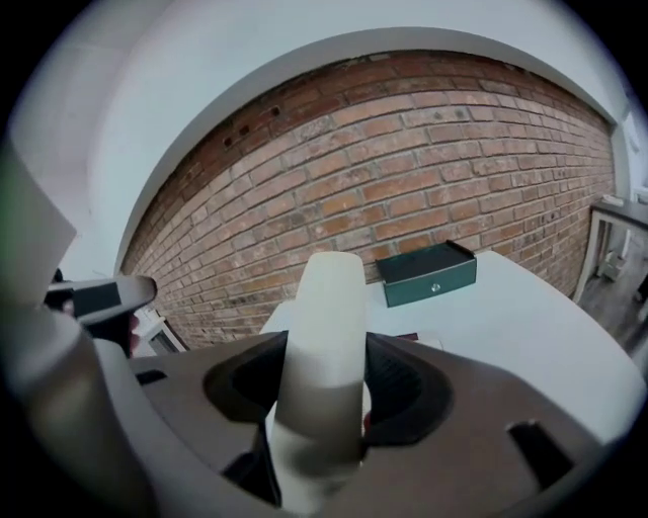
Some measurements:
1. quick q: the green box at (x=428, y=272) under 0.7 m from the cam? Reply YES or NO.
YES
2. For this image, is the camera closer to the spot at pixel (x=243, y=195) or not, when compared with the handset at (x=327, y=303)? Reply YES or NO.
NO
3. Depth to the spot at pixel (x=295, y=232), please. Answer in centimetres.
About 48.6 cm
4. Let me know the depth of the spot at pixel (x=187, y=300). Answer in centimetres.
About 75.1 cm
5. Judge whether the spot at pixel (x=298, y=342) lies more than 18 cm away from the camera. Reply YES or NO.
NO
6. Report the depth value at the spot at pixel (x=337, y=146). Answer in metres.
About 0.378 m
